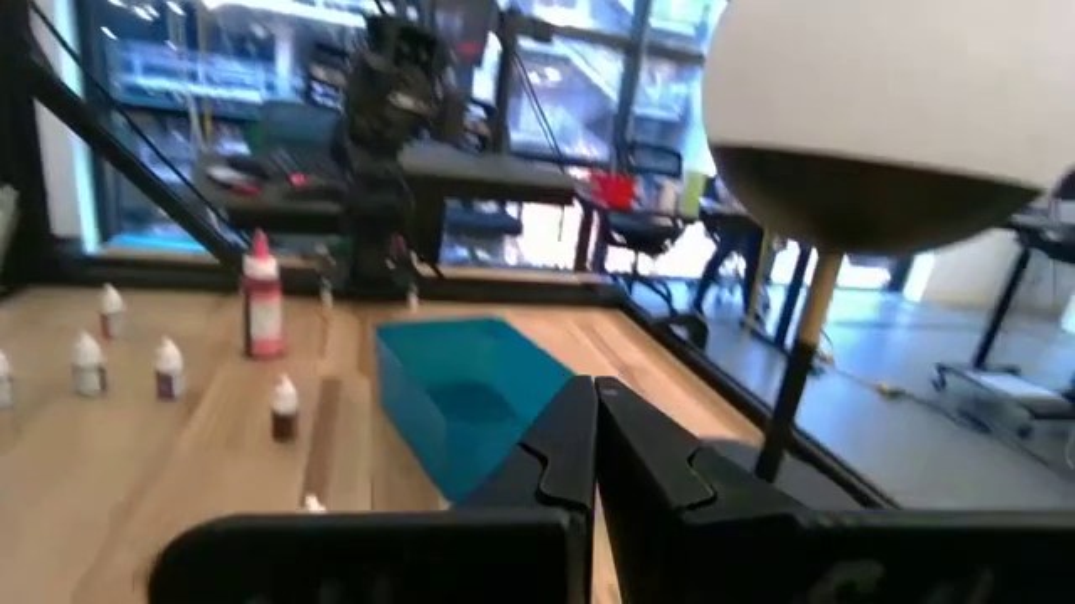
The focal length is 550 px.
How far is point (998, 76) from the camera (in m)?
0.233
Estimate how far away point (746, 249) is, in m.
3.584
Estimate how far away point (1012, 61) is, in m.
0.233
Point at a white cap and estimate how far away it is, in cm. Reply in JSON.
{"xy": [286, 395], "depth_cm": 39.7}
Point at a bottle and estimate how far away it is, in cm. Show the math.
Location: (262, 299)
Edge pixels: (263, 232), (263, 358)
Size in the image = 358 - 232 = 126 px
Actual size ≈ 11.9 cm
Depth = focal length · actual size / size in the image = 550 · 11.9 / 126 = 51.9 cm
